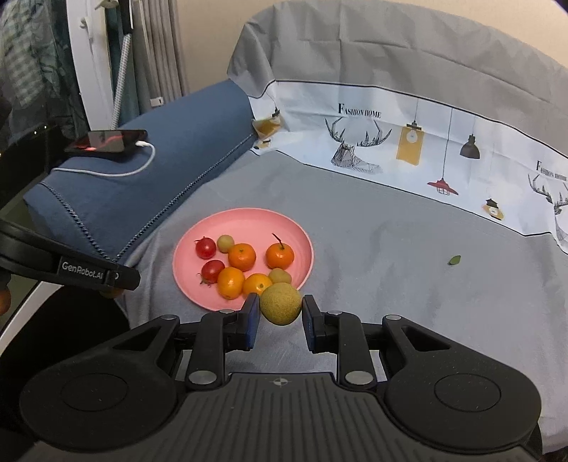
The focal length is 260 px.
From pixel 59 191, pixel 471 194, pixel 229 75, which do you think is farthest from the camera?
pixel 229 75

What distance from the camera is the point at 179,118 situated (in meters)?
0.462

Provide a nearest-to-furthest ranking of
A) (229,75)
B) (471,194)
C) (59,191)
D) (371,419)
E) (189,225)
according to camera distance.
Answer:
1. (371,419)
2. (59,191)
3. (189,225)
4. (471,194)
5. (229,75)

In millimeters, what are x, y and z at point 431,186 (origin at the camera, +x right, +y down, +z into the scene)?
(338, -117, 529)

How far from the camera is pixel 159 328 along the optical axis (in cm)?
8.2

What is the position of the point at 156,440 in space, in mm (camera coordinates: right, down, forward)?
(-23, 37, 34)

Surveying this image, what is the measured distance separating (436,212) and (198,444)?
0.546 m

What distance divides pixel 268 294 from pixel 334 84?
0.656m

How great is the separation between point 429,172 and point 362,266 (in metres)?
0.364

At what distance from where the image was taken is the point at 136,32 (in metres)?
0.549

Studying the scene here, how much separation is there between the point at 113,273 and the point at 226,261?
0.251 meters

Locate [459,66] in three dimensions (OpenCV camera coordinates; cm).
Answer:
(44.9, -43.4, 45.7)

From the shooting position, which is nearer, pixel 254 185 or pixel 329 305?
pixel 329 305

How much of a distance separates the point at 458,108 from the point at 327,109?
0.359m

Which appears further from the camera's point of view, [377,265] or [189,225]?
[189,225]

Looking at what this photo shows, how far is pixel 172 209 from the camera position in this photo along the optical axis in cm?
44.7

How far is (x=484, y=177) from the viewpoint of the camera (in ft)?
1.699

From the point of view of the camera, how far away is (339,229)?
440 millimetres

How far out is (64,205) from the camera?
0.265 meters

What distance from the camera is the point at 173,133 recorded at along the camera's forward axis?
434 mm

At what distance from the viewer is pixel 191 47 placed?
0.853 m

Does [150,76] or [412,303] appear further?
[150,76]

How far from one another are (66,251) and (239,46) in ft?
2.544
